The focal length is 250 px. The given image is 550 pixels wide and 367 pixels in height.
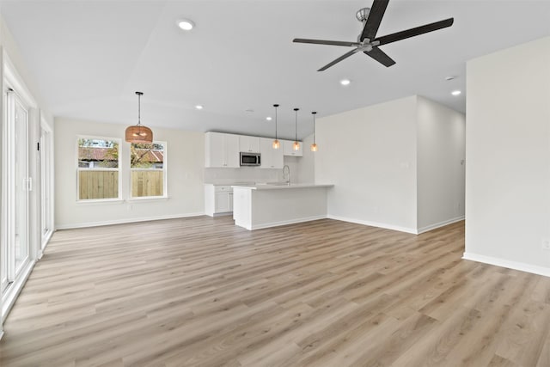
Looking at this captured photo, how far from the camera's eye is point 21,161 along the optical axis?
3.07 meters

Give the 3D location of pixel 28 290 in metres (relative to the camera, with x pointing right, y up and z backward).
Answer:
(-2.45, -1.07, -2.53)

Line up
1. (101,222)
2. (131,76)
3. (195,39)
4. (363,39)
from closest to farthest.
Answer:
1. (363,39)
2. (195,39)
3. (131,76)
4. (101,222)

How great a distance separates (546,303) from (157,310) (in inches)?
134

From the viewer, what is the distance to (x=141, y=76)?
3.79 m

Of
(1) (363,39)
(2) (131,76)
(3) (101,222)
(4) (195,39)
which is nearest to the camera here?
(1) (363,39)

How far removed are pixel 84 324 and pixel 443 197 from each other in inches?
243

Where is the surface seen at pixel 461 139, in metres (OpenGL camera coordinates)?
(4.32, 1.02, -5.89)

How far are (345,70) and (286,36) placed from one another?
4.15 feet

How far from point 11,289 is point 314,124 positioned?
657 cm

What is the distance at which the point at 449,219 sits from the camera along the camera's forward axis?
5559 millimetres

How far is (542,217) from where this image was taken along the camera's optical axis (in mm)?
2900

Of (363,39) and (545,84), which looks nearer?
(363,39)

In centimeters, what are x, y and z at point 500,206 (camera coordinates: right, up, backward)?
(284, -29, -320)

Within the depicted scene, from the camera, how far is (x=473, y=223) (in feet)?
11.3

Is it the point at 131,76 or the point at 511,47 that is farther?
the point at 131,76

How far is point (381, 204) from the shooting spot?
537 cm

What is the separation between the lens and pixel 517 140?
3047 millimetres

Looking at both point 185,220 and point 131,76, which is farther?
point 185,220

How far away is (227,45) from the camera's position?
2914mm

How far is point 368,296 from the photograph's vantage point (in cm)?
238

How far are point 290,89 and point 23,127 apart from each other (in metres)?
3.77

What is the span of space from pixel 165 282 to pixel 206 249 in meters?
1.18
